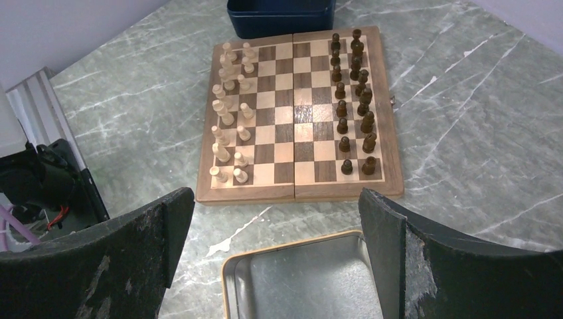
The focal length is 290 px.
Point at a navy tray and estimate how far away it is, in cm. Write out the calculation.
Position in the image: (263, 18)
Opposite edges: (231, 19), (333, 19)
Span in the image = 333 - 231 = 102 px
Actual span: about 17.6 cm
Distance = focal length * actual span / span in the image = 290 * 17.6 / 102 = 50.0 cm
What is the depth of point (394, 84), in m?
0.459
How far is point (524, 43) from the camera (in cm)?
45.1
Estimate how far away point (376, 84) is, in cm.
43.5
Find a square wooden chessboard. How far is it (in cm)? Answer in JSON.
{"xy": [296, 157], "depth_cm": 41.1}
